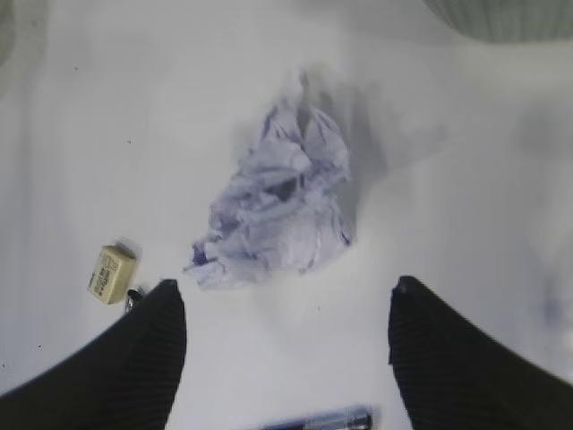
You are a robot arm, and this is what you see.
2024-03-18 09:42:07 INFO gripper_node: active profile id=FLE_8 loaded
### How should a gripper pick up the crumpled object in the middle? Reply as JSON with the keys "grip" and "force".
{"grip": "pinch it from both sides around its middle", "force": "light"}

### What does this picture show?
A crumpled, pale bluish-purple piece of paper or tissue lies on a white surface between two dark gripper fingers, with a small tan block and a dark pen-like object nearby.

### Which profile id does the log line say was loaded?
The loaded profile id is FLE_8.

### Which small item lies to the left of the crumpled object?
A small tan block

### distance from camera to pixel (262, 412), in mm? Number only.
250

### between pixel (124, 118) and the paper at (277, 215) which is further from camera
pixel (124, 118)

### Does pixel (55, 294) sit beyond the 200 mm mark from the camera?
yes

